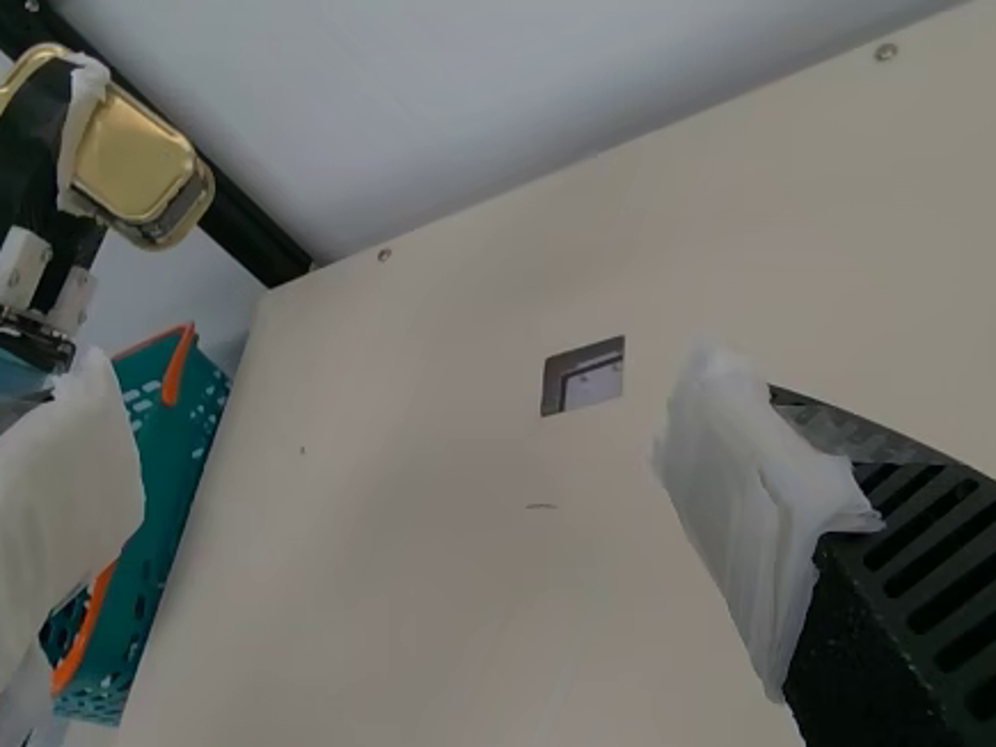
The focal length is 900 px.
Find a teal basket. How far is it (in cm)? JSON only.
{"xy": [172, 390], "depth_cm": 82.3}
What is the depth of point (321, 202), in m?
0.88
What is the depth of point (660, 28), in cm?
68.1
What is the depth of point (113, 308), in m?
1.06
